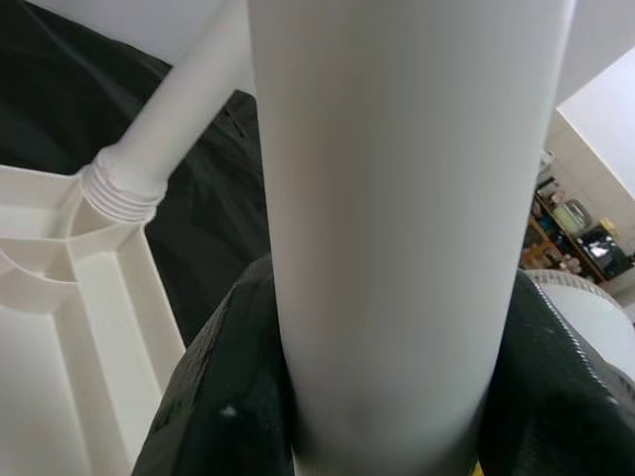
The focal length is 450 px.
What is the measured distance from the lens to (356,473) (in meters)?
0.06

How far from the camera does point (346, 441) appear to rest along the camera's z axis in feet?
0.20

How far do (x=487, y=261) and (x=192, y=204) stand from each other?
435mm

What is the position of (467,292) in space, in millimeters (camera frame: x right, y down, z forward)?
(18, 7, 53)

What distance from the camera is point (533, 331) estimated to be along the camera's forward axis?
6.1 cm

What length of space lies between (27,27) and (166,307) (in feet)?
1.02

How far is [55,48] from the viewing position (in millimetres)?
439

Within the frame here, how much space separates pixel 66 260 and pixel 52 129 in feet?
0.49

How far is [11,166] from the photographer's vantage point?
32.0 centimetres

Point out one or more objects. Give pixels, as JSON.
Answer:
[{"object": "tube", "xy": [405, 197]}]

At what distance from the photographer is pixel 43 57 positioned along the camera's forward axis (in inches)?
16.67

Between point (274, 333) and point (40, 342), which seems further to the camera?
point (40, 342)

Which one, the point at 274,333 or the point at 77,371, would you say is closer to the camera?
the point at 274,333

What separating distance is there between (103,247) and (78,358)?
8.3 cm

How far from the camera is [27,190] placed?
1.003 feet

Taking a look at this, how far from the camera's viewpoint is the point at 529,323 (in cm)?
6.3

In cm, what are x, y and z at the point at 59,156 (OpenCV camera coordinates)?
(-20.7, -6.6, 36.3)

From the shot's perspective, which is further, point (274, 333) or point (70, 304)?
point (70, 304)
